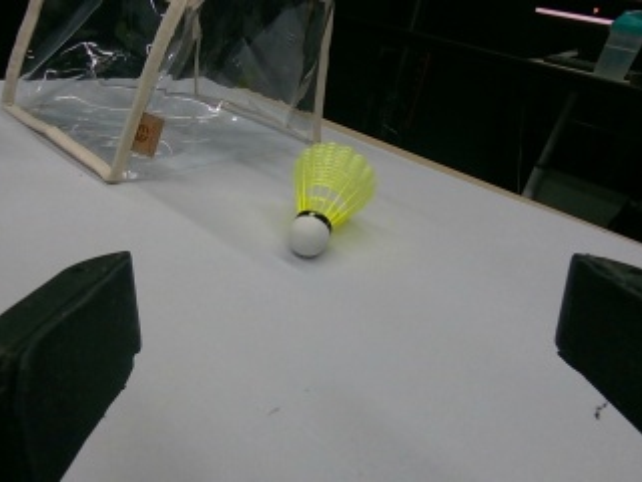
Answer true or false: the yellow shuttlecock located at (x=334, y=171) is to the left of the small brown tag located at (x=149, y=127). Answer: False
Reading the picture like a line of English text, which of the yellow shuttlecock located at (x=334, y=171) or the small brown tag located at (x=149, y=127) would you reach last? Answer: The yellow shuttlecock
